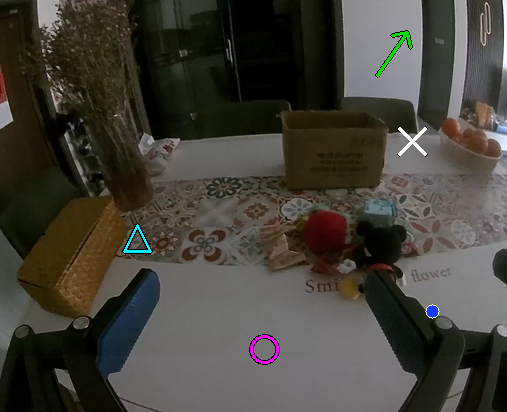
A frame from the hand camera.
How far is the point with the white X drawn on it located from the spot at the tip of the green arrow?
43.0in
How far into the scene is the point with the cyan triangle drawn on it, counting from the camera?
20.1in
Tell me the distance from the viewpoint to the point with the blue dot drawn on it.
11.5in
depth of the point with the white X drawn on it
29.9in
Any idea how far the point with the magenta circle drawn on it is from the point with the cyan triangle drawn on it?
14.4in
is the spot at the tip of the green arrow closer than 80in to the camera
Yep
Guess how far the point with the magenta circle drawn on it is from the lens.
11.9in
